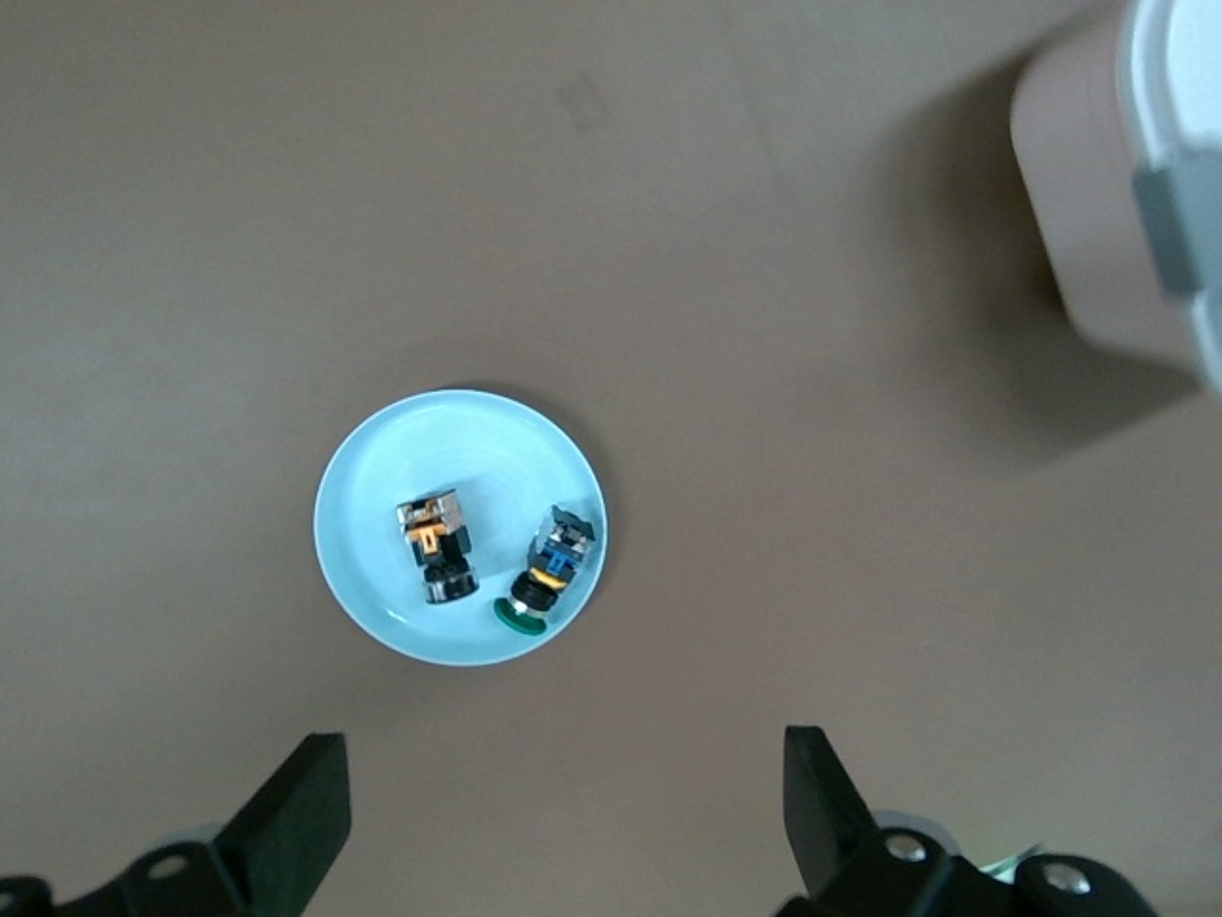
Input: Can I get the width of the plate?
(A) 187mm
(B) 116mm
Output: (A) 187mm
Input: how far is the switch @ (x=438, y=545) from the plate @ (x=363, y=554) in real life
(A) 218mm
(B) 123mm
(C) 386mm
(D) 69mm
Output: (D) 69mm
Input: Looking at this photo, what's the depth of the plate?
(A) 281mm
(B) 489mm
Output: (B) 489mm
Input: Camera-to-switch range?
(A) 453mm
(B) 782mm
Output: (A) 453mm
